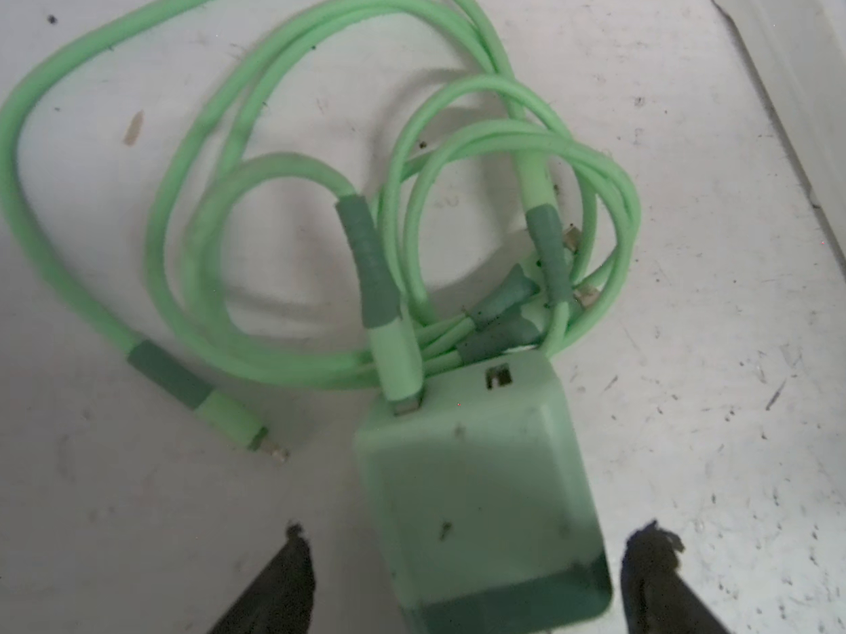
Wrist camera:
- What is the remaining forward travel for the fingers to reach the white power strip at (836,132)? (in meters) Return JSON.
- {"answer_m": 0.081}
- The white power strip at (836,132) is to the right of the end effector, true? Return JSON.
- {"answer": true}
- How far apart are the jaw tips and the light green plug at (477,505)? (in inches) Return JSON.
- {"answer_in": 0.9}
